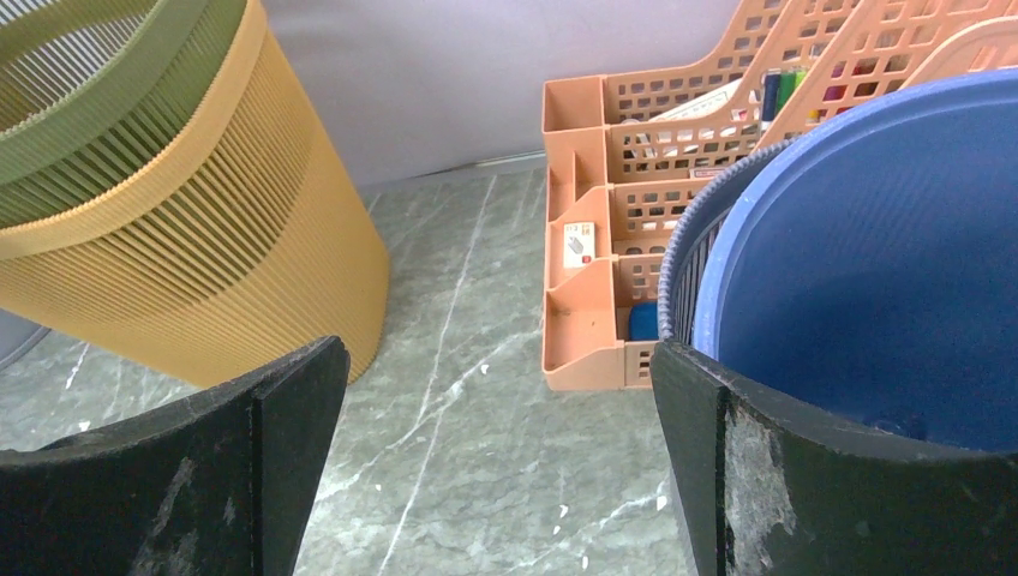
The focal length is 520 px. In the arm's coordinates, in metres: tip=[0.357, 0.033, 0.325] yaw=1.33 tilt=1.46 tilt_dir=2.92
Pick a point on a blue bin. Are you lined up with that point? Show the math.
Blue bin: pixel (857, 300)
Spot straight below the gripper: (584, 528)
Error right in the image ≈ 0.164 m
Error up in the image ≈ 0.076 m
Image right, in the arm's axes = (cos(yaw), sin(yaw)) = (cos(1.33), sin(1.33)) = (0.238, 0.971)
Image up, in the arm's axes = (-sin(yaw), cos(yaw)) = (-0.971, 0.238)
Move = error right · image right + error up · image up = 0.164 · (0.238, 0.971) + 0.076 · (-0.971, 0.238) = (-0.035, 0.177) m
New position = tip + move = (0.357, 0.033) + (-0.035, 0.177) = (0.322, 0.210) m
Distance to move = √((-0.035)² + 0.177²) = 0.180 m
Lined up (within 0.02 m)? 0.180 ≥ 0.02, so no
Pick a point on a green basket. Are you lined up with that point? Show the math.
Green basket: pixel (100, 132)
Spot straight below the gripper: (584, 528)
Error right in the image ≈ -0.199 m
Error up in the image ≈ 0.132 m
Image right, in the arm's axes = (cos(yaw), sin(yaw)) = (cos(1.33), sin(1.33)) = (0.238, 0.971)
Image up, in the arm's axes = (-sin(yaw), cos(yaw)) = (-0.971, 0.238)
Move = error right · image right + error up · image up = -0.199 · (0.238, 0.971) + 0.132 · (-0.971, 0.238) = (-0.176, -0.162) m
New position = tip + move = (0.357, 0.033) + (-0.176, -0.162) = (0.181, -0.129) m
Distance to move = √((-0.176)² + (-0.162)²) = 0.239 m
Lined up (within 0.02 m)? 0.239 ≥ 0.02, so no
